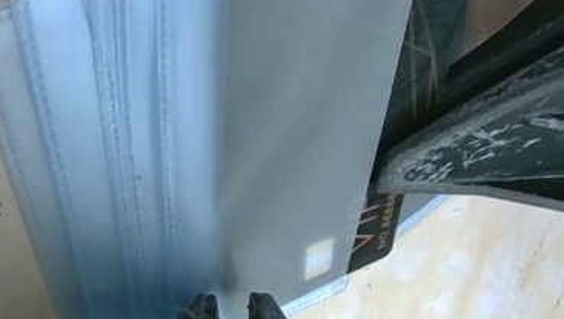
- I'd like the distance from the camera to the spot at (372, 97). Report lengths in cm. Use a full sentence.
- The spot at (372, 97) is at a depth of 14.3 cm.
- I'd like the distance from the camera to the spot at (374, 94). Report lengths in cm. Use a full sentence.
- The spot at (374, 94) is at a depth of 14.3 cm.
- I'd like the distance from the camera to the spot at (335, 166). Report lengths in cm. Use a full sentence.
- The spot at (335, 166) is at a depth of 14.8 cm.
